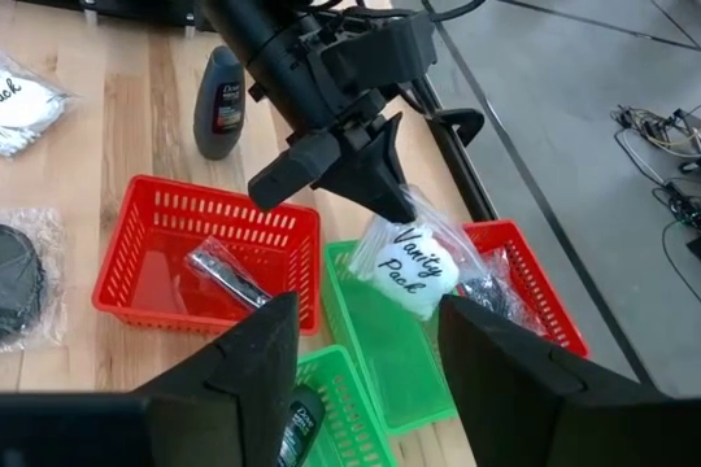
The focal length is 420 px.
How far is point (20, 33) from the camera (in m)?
0.43
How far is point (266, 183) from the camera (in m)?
0.24
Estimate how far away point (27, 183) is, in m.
0.35
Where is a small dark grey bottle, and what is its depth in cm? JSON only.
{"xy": [220, 103], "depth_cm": 37.2}
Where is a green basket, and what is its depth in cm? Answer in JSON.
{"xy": [349, 445], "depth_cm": 30.5}
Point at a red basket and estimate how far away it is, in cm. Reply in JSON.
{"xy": [151, 291], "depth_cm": 33.5}
